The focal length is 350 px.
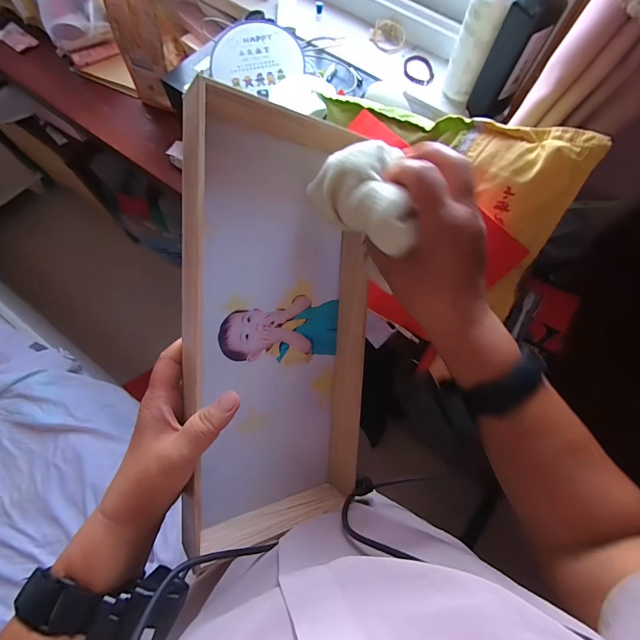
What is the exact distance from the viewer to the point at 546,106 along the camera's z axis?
1.299ft

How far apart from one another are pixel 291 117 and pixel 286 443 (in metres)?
0.306

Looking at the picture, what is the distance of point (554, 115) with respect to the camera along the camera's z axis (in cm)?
39.7

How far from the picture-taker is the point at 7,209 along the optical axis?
1.570 metres

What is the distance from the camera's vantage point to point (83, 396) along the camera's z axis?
33.49 inches

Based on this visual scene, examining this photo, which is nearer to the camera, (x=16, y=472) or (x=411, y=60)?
(x=411, y=60)

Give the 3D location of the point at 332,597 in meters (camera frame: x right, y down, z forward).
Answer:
(0.007, 0.160, 0.200)

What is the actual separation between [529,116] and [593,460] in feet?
1.273

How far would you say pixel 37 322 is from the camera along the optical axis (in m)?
1.108

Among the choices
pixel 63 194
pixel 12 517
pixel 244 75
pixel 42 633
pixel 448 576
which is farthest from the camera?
pixel 63 194

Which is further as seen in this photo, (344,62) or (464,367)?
(344,62)

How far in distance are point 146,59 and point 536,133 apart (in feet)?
2.332

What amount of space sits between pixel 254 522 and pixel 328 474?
0.301ft

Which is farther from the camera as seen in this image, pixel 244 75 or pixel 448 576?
pixel 244 75

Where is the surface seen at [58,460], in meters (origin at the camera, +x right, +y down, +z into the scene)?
(-0.599, 0.322, 0.790)

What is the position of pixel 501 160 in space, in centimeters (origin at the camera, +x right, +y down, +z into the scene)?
(20.0, -17.7, 38.2)

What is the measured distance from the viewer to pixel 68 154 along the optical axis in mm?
1108

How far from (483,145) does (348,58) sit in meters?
0.421

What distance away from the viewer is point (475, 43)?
0.525 m

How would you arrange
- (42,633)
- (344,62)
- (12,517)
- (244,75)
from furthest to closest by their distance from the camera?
(12,517)
(344,62)
(244,75)
(42,633)

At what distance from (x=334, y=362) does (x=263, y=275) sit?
11.8 cm

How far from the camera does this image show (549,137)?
0.359 meters

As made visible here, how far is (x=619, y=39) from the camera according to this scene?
32.1 cm
